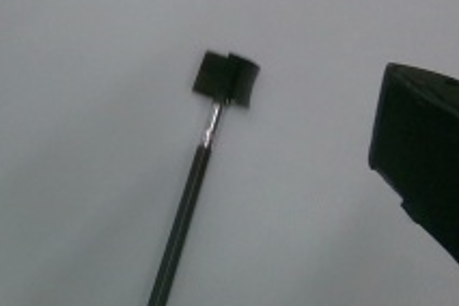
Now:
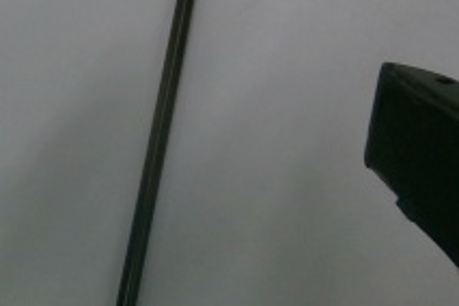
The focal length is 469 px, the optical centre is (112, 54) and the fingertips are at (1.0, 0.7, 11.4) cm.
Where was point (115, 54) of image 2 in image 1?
[132, 203]
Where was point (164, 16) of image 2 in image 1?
[180, 177]
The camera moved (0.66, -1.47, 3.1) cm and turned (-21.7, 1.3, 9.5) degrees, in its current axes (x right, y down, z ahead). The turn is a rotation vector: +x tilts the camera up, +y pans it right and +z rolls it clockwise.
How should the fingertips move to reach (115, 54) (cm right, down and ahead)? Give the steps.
In image 1: (132, 203)
Lens distortion: small
Without the rotation = (132, 203) rotated by (21.7, -1.3, -9.5) degrees = (129, 17)
Shift in y = 17 - 54 = -37 px
Pixels from centre = 17 - 54 = -37 px
Depth = (focal length × move down - pixels from centre × move ahead) / shift = (469 × (-1.47) - (-37) × 3.1) / (-37) = (-689.43 - (-114.7)) / (-37) = -574.73 / (-37) = 15.5 cm
Right of the camera = (x - centre x) × depth / focal length = (115 - 112) × 15.5 / 469 = 0.1 cm
Down from the camera = (y - centre y) × depth / focal length = (54 - 54) × 15.5 / 469 = 0.0 cm
Offset = (right, down, depth) - fingertips = (0.1, 0.0, 15.5) - (1.0, 0.7, 11.4) = (-0.9, -0.7, 4.1) cm
Between the fingers? no
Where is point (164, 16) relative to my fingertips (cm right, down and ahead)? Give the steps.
In image 1: (180, 177)
Lens distortion: small
Without the rotation = (180, 177) rotated by (21.7, -1.3, -9.5) degrees = (172, -15)
Shift in y = -15 - 16 = -31 px
Pixels from centre = -15 - 54 = -69 px
Depth = (focal length × move down - pixels from centre × move ahead) / shift = (469 × (-1.47) - (-69) × 3.1) / (-31) = (-689.43 - (-213.9)) / (-31) = -475.53 / (-31) = 15.3 cm
Right of the camera = (x - centre x) × depth / focal length = (164 - 112) × 15.3 / 469 = 1.7 cm
Down from the camera = (y - centre y) × depth / focal length = (16 - 54) × 15.3 / 469 = -1.2 cm
Offset = (right, down, depth) - fingertips = (1.7, -1.2, 15.3) - (1.0, 0.7, 11.4) = (0.7, -1.9, 3.9) cm
Between the fingers? no
